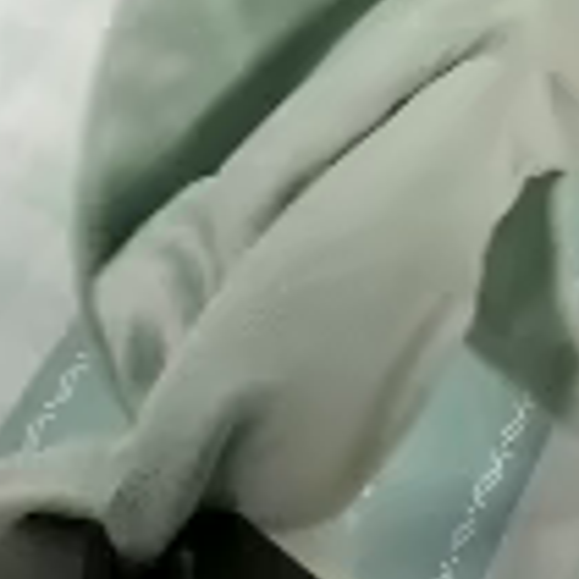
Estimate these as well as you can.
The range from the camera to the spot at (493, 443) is 74.2 centimetres.
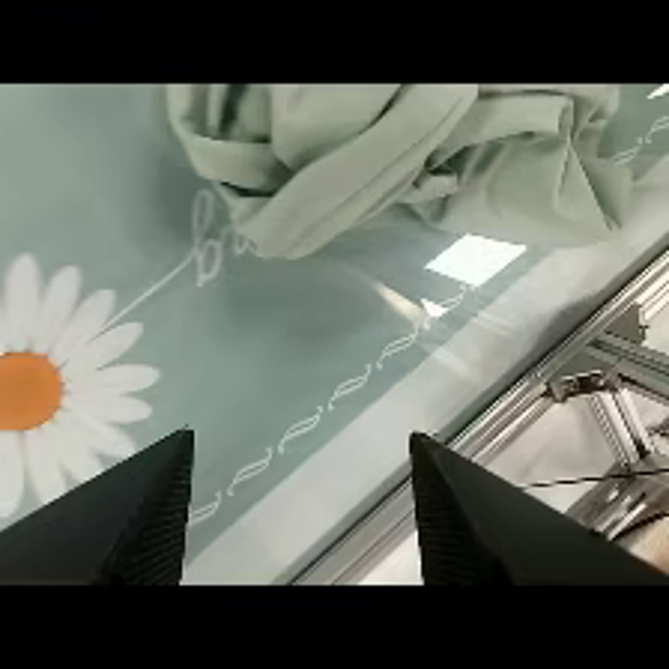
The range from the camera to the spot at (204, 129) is 32.8 centimetres.
